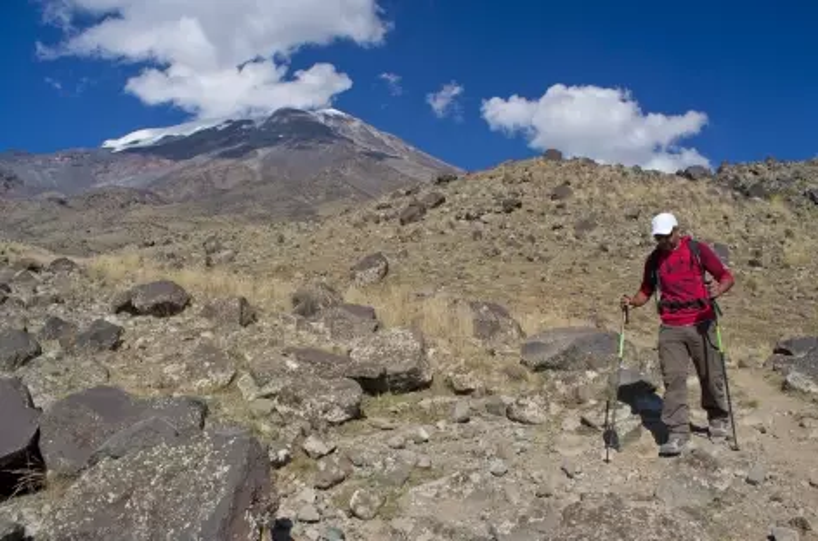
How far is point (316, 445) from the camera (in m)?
6.418
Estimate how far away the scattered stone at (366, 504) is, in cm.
554.7
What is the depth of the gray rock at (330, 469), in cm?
600.0
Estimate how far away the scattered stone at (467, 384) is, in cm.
817.2
